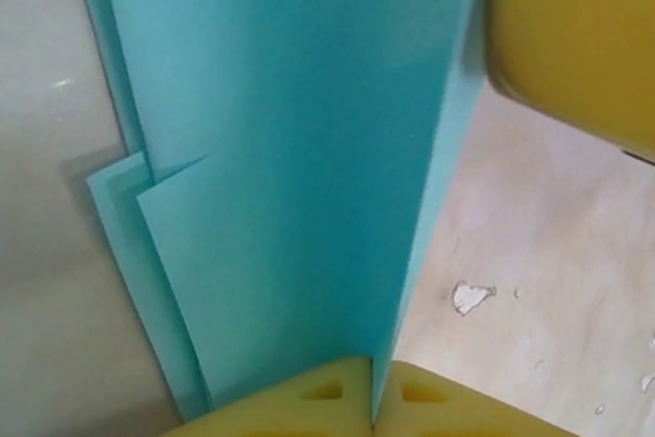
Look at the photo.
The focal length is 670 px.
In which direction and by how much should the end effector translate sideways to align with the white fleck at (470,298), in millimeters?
17 to the right
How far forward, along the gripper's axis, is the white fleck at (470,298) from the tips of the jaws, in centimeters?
2.4
